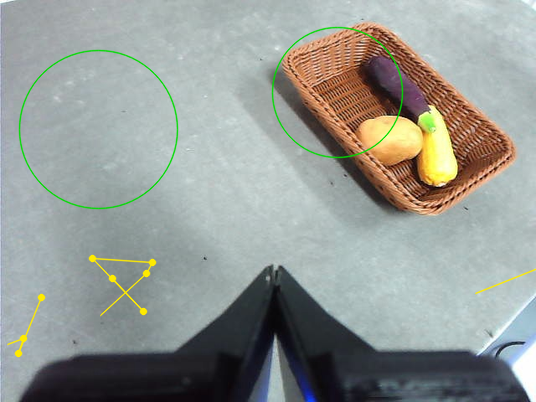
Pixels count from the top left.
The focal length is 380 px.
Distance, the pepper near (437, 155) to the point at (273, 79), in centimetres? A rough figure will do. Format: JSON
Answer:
{"answer_cm": 27}
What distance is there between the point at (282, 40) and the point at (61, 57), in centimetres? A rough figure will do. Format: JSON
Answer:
{"answer_cm": 34}
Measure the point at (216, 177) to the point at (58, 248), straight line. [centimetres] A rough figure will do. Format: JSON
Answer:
{"answer_cm": 19}
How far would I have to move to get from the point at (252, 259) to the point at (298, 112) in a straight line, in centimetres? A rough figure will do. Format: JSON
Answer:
{"answer_cm": 24}
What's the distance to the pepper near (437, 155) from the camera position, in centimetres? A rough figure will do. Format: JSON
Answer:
{"answer_cm": 49}
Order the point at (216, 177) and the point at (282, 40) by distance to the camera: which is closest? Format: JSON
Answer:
{"answer": "point at (216, 177)"}
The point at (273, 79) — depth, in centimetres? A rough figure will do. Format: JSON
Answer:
{"answer_cm": 59}
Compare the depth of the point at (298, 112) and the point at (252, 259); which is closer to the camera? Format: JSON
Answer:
{"answer": "point at (252, 259)"}
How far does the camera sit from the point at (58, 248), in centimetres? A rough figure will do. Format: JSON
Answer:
{"answer_cm": 41}
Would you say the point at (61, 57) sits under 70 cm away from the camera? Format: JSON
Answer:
{"answer": true}
